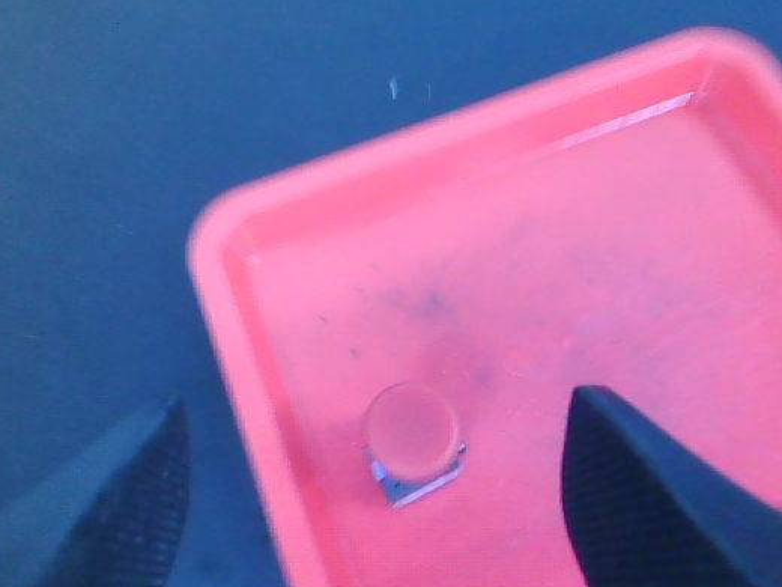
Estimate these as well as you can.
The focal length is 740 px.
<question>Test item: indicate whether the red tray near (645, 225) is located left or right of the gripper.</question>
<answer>From what I can see, right.</answer>
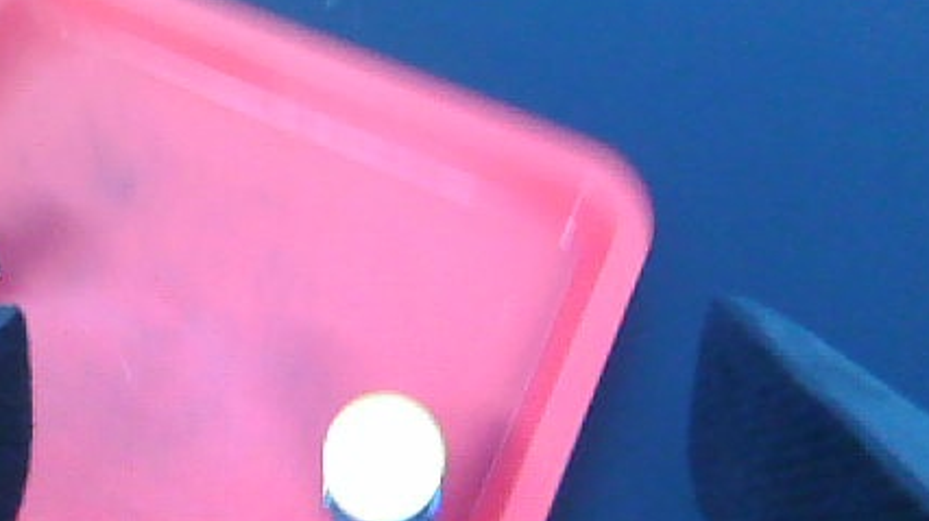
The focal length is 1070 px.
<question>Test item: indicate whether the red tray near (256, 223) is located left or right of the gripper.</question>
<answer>From what I can see, left.</answer>
